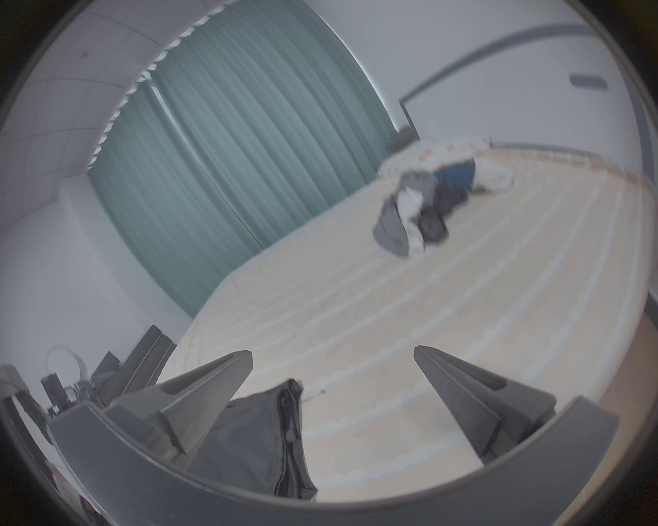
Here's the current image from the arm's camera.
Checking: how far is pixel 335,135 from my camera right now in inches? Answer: 53.6
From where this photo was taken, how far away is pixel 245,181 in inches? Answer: 57.6
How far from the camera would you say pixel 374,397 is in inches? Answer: 8.2
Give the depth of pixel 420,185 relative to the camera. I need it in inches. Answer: 15.0
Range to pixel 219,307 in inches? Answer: 35.3
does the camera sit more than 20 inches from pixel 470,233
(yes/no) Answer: No.
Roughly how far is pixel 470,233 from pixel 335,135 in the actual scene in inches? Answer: 58.8
